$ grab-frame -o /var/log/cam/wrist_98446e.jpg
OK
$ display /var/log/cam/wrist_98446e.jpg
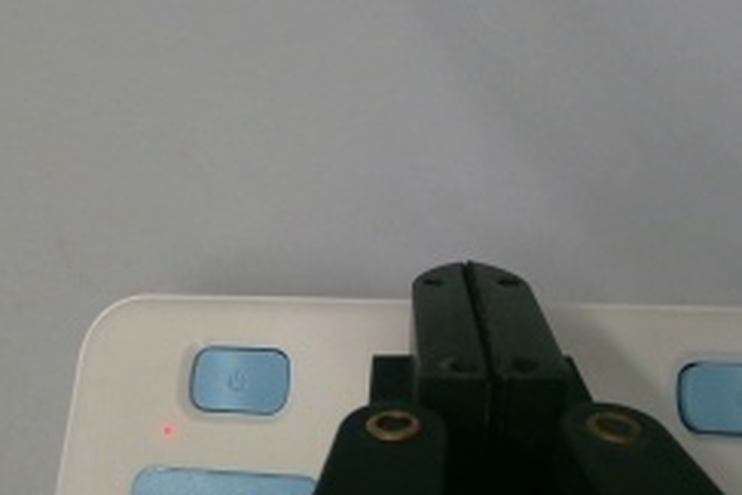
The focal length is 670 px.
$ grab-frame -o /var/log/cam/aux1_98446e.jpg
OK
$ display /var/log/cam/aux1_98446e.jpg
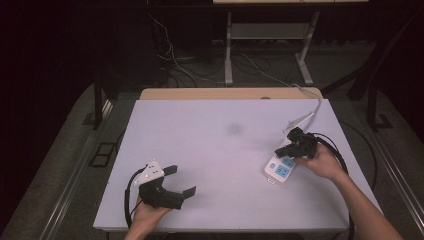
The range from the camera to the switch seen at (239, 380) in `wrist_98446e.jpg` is 12 cm.
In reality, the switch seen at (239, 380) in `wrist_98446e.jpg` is 1 cm wide.
